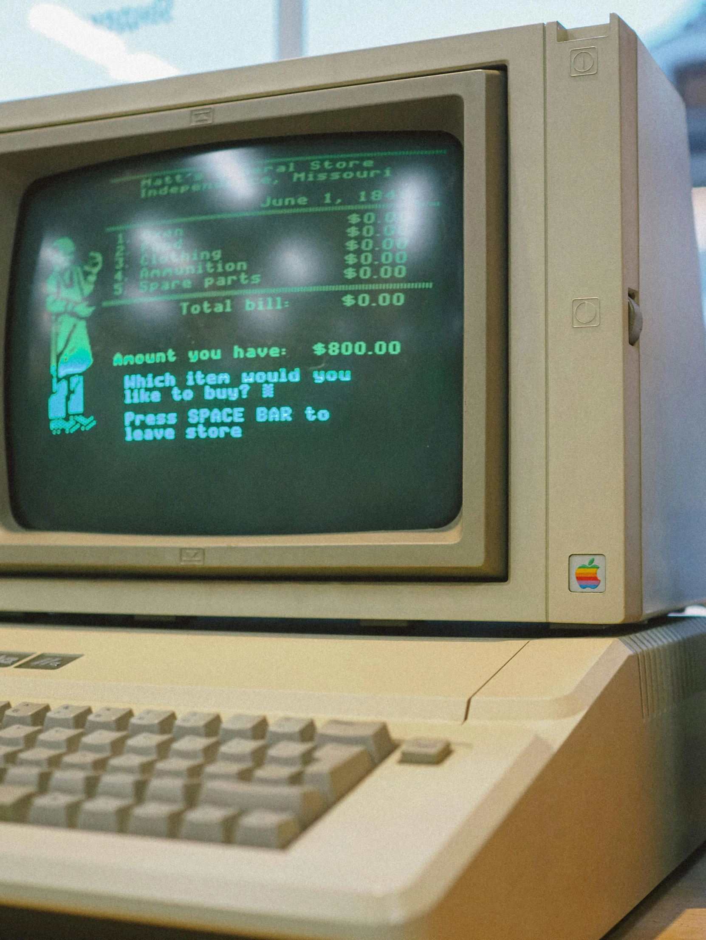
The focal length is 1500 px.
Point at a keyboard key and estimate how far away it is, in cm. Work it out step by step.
Pixel: (266, 798)
Edge pixels: (201, 790), (325, 806)
Size in pixels = √((325 - 201)² + (806 - 790)²) = 125 px
True size ≈ 4.2 cm
Distance from the camera = focal length · true size / size in pixels = 1500 · 4.2 / 125 = 50.4 cm
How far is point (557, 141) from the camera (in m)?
0.712
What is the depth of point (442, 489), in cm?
72.8
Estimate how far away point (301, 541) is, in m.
0.739
